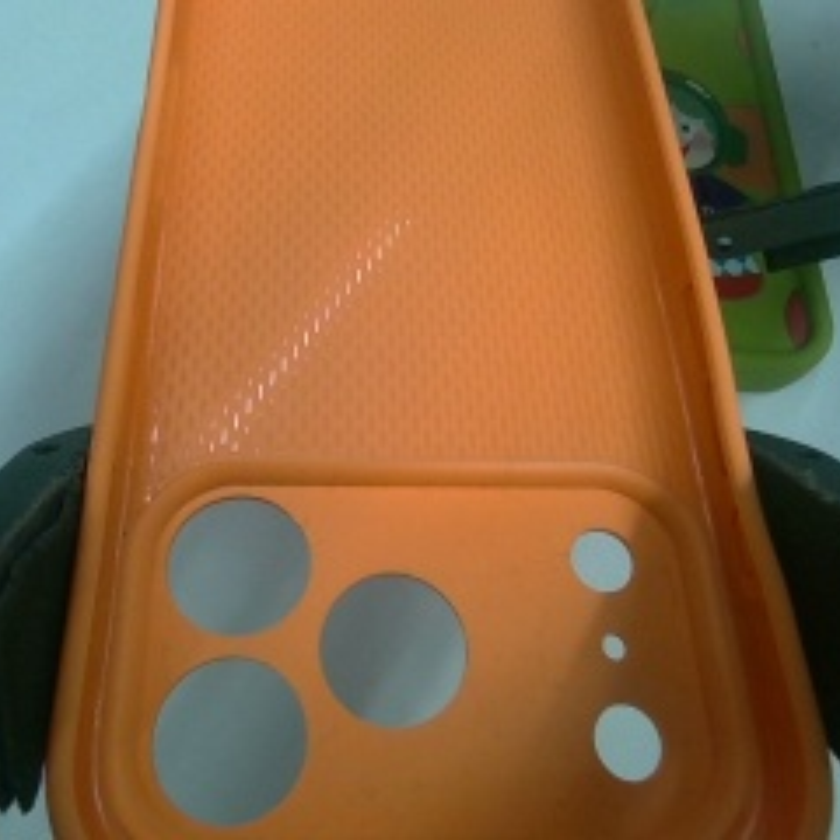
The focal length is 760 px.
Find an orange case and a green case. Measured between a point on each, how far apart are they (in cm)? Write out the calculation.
Orange case: pixel (414, 358), depth ≈ 9.9 cm
Green case: pixel (708, 33), depth ≈ 22.7 cm
Gap in the image plane ≈ 14.7 cm
Depth gap = 22.7 − 9.9 = 12.8 cm
Straight-line distance = √(gap in the image plane² + depth gap²) = √(14.7² + 12.8²) = 19.5 cm
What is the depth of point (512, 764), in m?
0.082
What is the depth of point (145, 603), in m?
0.086
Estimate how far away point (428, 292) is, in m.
0.105
